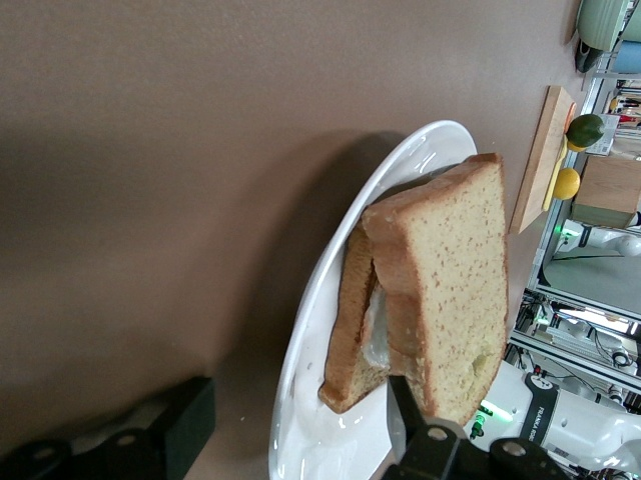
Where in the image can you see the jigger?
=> I can't tell, because I don't see any jigger.
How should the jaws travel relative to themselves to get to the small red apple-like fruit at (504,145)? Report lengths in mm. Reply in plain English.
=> I can't tell, because I don't see any small red apple-like fruit.
